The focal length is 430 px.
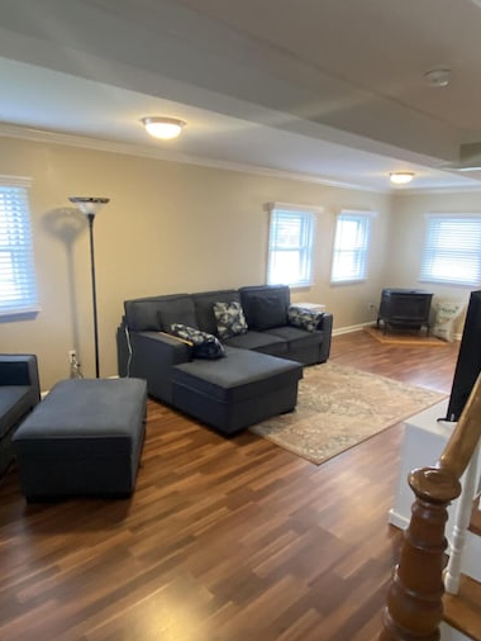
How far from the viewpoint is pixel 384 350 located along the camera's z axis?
6126 mm

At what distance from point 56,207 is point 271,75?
92.6 inches

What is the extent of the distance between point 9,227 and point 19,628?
2.90 metres

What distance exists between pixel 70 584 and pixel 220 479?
1.10m

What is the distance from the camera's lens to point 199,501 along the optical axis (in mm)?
2462

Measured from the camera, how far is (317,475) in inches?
110

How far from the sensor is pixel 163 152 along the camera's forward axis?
4237mm

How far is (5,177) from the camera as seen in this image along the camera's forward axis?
11.1 feet

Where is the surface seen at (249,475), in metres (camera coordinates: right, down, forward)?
(0.06, 1.03, 2.76)

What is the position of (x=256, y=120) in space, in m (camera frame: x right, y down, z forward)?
(0.08, -1.04, 2.40)

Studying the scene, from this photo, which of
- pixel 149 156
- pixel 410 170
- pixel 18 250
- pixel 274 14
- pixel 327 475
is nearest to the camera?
pixel 274 14

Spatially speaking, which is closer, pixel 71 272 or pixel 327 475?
pixel 327 475

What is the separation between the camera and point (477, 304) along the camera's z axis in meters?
1.80

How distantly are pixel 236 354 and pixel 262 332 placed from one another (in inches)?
42.2

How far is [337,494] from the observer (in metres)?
2.59

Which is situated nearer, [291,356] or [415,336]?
[291,356]

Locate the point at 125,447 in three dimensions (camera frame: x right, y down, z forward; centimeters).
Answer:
(-65, 73, 236)

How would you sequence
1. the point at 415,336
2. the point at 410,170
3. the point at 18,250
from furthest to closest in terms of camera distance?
the point at 415,336 > the point at 410,170 > the point at 18,250

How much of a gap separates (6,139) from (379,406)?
3828 millimetres

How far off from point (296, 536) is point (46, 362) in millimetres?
2721

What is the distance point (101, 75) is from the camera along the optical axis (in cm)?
171

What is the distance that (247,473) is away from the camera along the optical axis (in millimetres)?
2786

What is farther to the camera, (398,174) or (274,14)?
(398,174)
